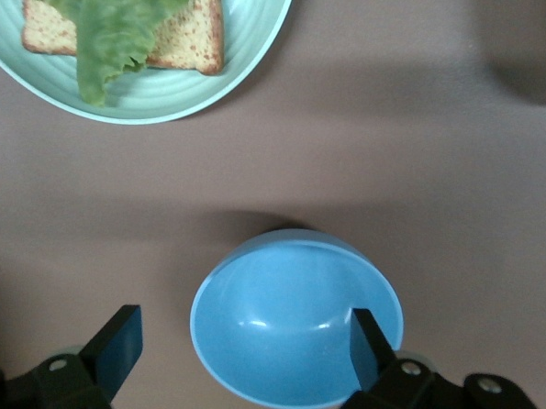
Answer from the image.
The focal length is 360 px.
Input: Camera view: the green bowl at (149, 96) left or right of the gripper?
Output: It's left for the green bowl at (149, 96).
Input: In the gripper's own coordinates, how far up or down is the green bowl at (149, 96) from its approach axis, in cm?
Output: Go 11.7 cm up.
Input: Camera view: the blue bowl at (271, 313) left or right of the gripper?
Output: It's right for the blue bowl at (271, 313).
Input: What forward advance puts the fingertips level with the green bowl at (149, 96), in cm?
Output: I'd say 6.9 cm.
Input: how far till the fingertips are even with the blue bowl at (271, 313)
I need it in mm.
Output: I'd say 111 mm.
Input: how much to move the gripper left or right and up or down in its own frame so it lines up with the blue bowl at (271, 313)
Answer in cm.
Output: Move the gripper 1.2 cm right and 4.2 cm down.
